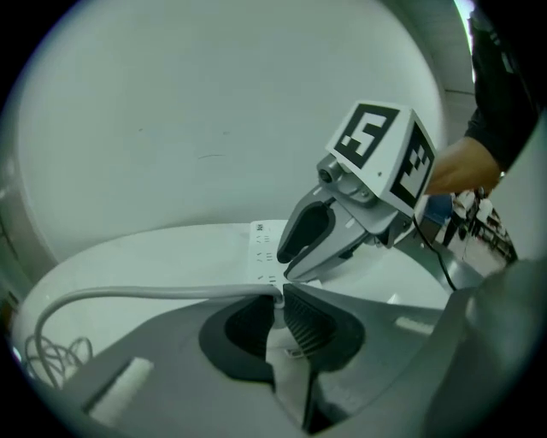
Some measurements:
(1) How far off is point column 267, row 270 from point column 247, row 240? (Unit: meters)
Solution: 0.108 m
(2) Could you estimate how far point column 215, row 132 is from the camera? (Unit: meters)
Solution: 0.237 m
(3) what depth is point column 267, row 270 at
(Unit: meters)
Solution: 0.165 m
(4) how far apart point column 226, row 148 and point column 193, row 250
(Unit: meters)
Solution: 0.231 m
